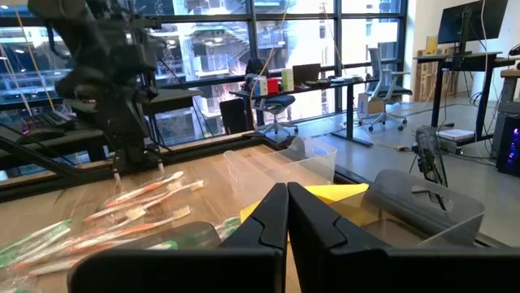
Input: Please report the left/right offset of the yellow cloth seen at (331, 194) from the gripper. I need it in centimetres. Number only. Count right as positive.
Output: 9.6
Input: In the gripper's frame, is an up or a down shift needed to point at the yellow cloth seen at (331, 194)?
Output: down
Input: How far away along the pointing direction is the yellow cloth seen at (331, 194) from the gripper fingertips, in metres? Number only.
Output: 0.275
